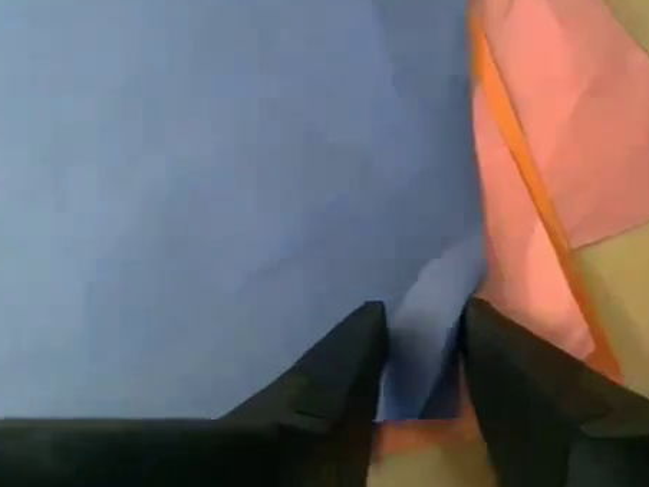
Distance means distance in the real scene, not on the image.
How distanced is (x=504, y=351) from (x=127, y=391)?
0.292 ft

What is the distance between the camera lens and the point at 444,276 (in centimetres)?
10.6

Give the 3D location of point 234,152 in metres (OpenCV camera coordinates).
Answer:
(-0.024, -0.024, 0.129)

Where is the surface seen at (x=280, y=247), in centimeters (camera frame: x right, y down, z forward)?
(-1.1, 0.1, 11.9)

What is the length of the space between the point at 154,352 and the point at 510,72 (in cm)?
11.5

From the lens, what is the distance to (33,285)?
5.12 inches

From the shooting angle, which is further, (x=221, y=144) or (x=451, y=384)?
(x=221, y=144)

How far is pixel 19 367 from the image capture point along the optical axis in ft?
0.407

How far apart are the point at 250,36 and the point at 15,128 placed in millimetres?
74

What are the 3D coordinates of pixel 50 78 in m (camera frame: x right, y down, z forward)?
(-0.082, -0.050, 0.149)

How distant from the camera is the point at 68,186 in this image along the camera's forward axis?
137 mm

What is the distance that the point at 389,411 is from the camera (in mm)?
102

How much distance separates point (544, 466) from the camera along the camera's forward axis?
0.201 ft

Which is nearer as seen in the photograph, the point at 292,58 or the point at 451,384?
the point at 451,384

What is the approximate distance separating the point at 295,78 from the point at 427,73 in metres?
0.037

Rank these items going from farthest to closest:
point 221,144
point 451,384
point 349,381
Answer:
point 221,144
point 451,384
point 349,381

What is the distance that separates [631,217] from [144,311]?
120 mm

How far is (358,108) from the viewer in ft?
0.409

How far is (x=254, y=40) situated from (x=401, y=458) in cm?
11.8

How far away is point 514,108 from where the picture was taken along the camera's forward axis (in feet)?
0.378

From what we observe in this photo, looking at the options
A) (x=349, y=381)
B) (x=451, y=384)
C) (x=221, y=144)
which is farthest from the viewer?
(x=221, y=144)

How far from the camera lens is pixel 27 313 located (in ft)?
0.420

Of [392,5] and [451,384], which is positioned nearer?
[451,384]
